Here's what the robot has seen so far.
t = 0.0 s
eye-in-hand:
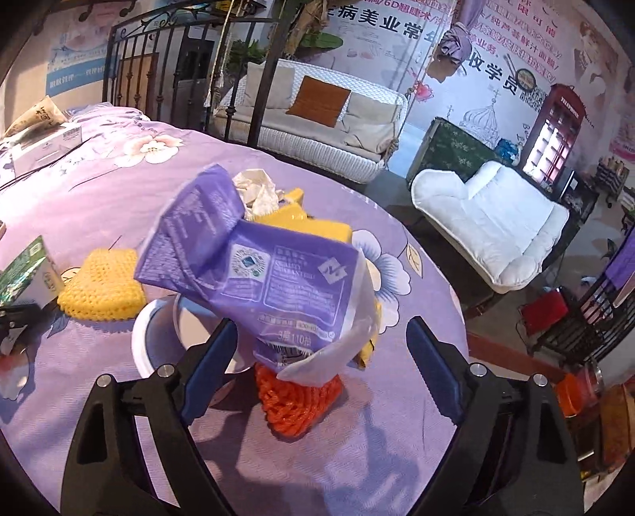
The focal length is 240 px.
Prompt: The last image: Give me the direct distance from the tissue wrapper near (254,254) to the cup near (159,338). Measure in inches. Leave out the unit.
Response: 3.8

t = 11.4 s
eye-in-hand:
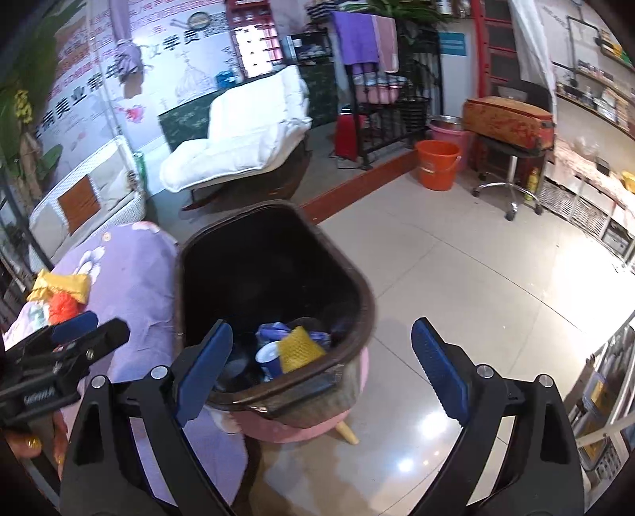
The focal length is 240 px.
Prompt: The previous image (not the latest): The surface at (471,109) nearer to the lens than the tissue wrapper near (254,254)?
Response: No.

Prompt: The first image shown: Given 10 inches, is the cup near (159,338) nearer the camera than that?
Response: Yes.

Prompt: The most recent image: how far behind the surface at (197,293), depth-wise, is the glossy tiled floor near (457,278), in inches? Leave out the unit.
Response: 21.5

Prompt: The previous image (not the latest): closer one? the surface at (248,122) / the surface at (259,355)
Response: surface at (259,355)

